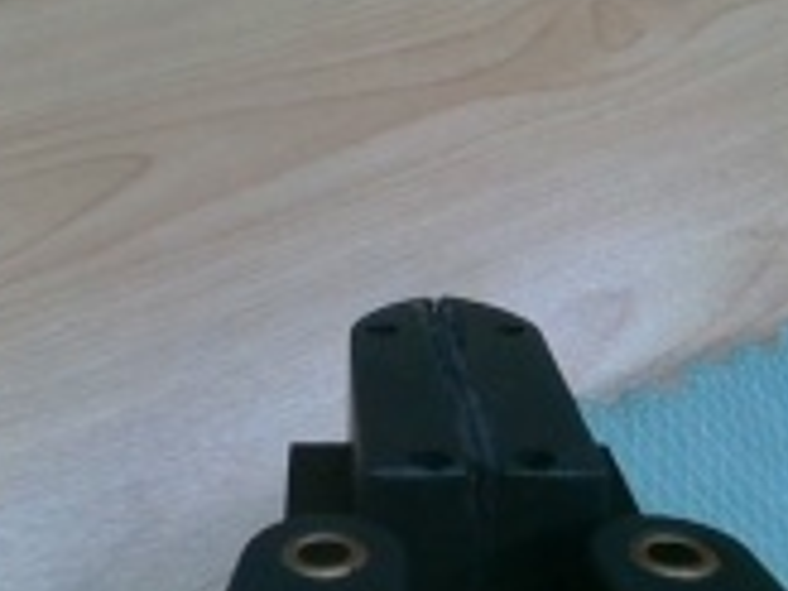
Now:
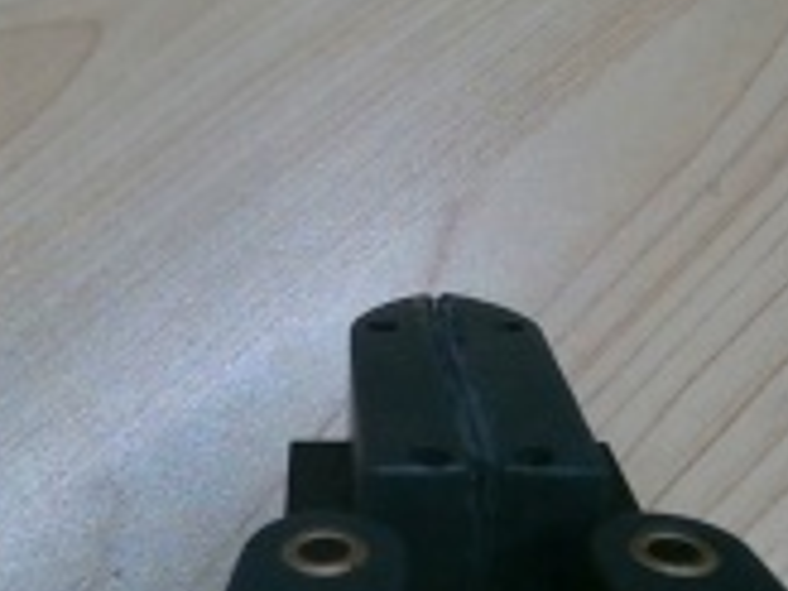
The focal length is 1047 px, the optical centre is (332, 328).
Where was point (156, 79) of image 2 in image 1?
out of view
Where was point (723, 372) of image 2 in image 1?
out of view
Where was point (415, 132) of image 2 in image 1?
out of view
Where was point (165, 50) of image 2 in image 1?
out of view
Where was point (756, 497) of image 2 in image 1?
out of view
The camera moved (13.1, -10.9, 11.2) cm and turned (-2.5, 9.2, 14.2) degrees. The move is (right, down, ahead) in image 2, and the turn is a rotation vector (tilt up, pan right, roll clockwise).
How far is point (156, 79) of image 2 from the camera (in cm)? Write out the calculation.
In image 1: out of view, so can't triangulate
Estimated depth ≈ 16.4 cm
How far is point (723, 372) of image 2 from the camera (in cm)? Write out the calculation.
In image 1: out of view, so can't triangulate
Estimated depth ≈ 15.0 cm
